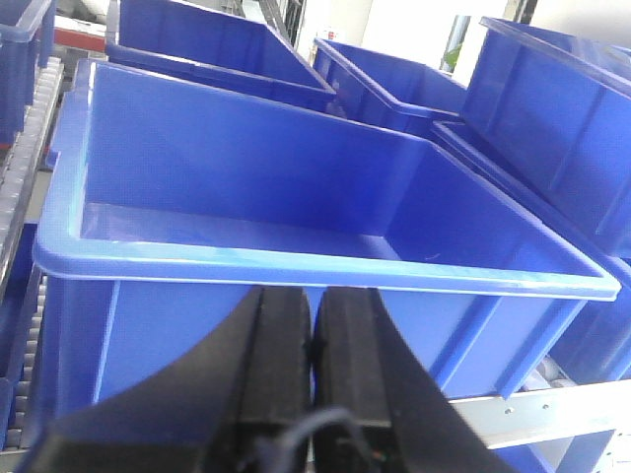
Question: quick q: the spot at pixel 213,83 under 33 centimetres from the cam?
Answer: No

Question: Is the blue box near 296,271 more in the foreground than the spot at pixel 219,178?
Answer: Yes

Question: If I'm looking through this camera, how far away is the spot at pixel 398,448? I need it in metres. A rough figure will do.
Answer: 0.06

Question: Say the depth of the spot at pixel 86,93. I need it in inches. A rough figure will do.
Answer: 18

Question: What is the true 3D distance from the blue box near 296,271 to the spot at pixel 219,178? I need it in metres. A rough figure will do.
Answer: 0.34

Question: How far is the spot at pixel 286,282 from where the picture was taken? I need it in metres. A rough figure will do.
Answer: 0.31

